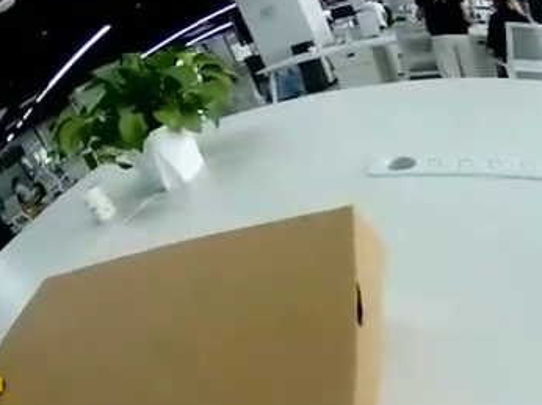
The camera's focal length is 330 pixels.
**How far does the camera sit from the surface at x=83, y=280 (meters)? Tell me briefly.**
Approximately 0.205 m.

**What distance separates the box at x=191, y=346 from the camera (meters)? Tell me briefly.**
Maybe 0.117 m.

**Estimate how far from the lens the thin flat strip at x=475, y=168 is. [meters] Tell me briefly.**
Estimated at 0.354 m.

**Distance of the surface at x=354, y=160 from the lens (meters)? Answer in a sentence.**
It's 0.475 m away.

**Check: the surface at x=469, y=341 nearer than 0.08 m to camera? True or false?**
false

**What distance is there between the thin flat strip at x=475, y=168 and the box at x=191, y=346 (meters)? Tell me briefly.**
Looks like 0.386 m.

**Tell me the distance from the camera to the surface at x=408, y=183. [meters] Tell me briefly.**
Somewhere near 0.372 m.

